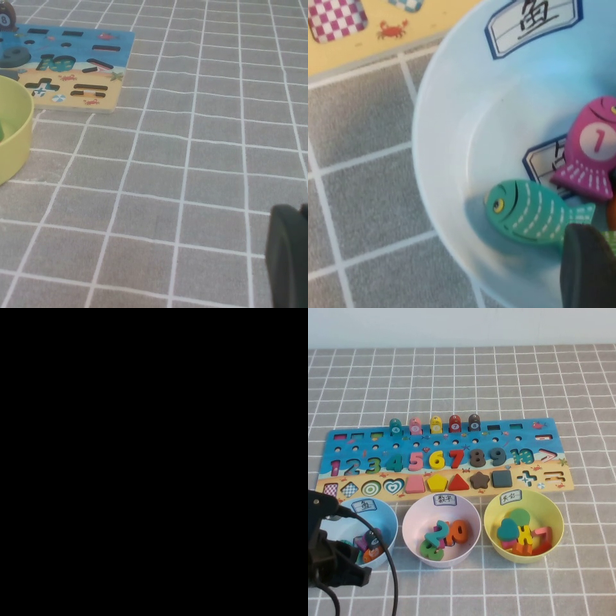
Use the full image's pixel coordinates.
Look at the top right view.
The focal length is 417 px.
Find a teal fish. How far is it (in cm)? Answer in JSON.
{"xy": [530, 210], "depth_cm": 15.1}
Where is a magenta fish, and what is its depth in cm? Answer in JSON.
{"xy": [595, 147], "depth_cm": 15.9}
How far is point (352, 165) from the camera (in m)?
0.171
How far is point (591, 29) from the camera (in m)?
0.164
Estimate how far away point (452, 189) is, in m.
0.155
